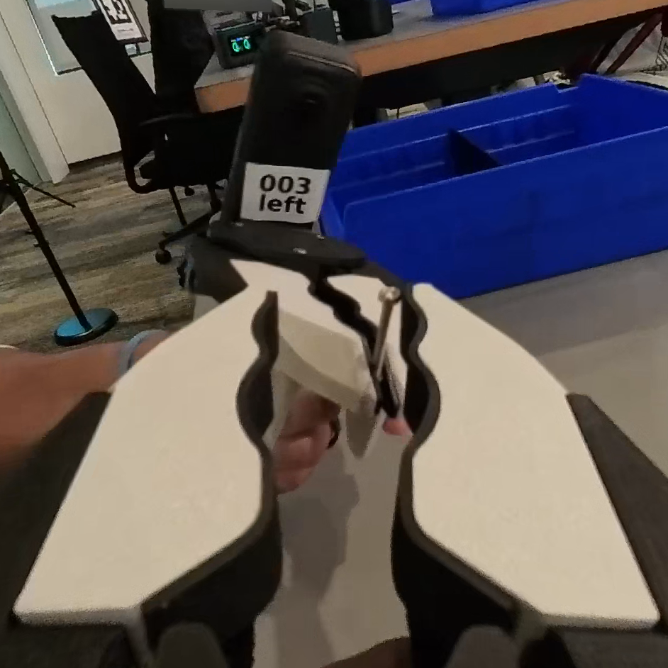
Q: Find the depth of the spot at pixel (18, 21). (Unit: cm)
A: 442.1 centimeters
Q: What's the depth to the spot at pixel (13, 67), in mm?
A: 4417 millimeters
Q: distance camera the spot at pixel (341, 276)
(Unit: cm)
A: 22.9 centimeters
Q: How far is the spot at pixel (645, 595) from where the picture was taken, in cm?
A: 6.3 centimeters
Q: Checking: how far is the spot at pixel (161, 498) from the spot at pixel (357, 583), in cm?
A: 21.0 centimeters
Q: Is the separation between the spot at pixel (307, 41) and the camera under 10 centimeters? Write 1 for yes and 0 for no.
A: 0
